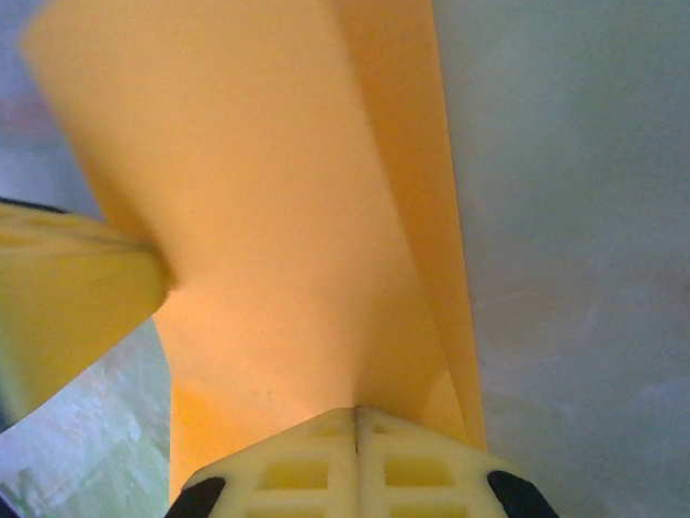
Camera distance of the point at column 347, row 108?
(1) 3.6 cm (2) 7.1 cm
(2) 7.1 cm
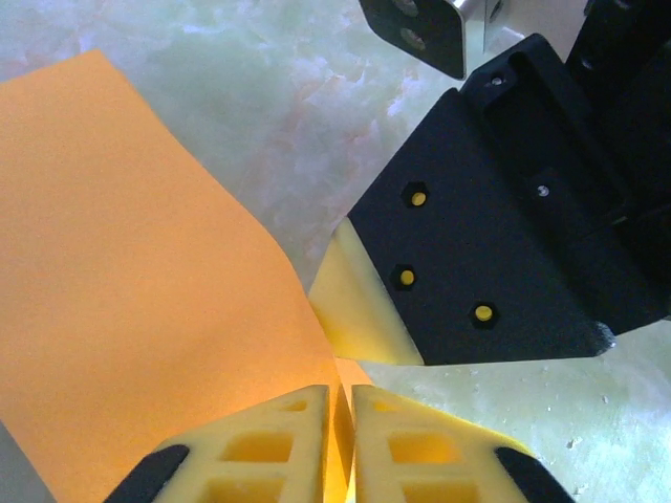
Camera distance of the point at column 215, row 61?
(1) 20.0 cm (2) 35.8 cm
(1) 20.0 cm
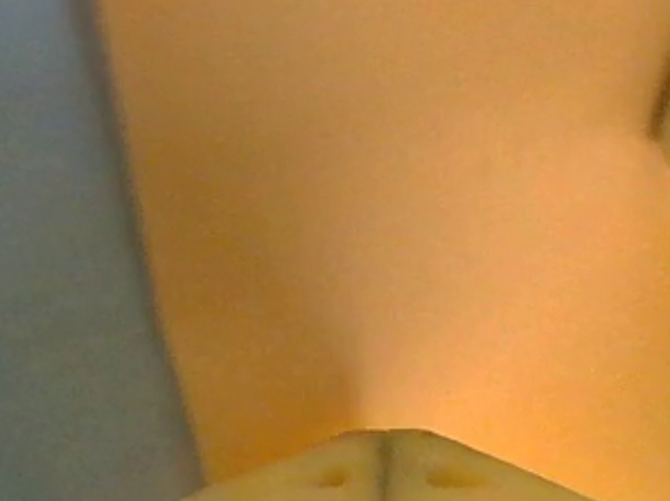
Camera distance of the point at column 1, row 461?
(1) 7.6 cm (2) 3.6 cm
(1) 7.6 cm
